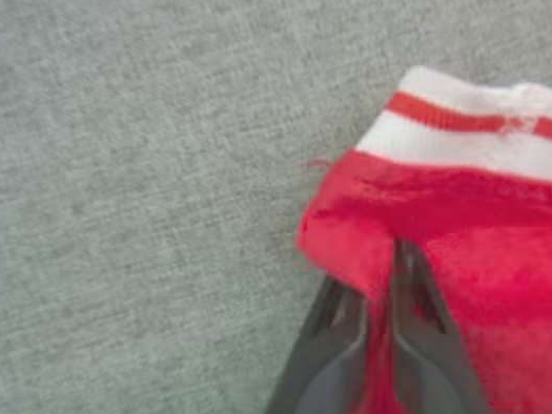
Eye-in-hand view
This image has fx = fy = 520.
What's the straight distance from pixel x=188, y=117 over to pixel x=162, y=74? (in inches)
0.4 in
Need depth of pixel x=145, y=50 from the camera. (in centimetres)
Around 10.5 cm.
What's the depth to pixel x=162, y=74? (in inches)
That's 4.1 in.
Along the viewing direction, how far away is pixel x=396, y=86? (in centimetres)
I'd estimate 9.6 cm.
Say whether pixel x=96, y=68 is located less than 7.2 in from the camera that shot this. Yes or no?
Yes
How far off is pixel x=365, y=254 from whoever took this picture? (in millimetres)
88 mm.
